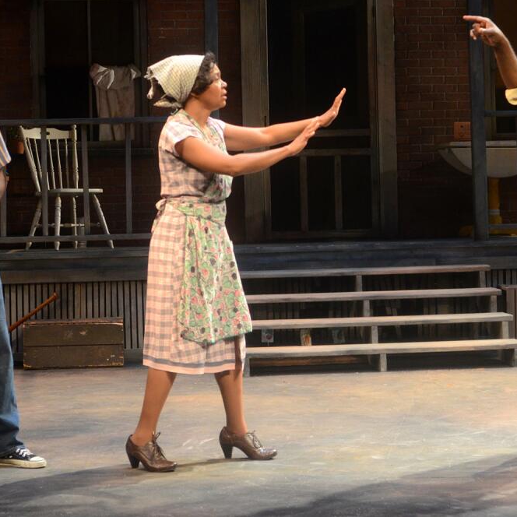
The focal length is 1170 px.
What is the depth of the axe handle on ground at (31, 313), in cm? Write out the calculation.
Endpoints: (8, 331), (58, 294)
Physical size ~ 45.1 cm
Size in pixels = sqrt((58 - 8)**2 + (331 - 294)**2) = 62 px
Depth = focal length * physical size / size in pixels = 1170 * 45.1 / 62 = 851.1 cm
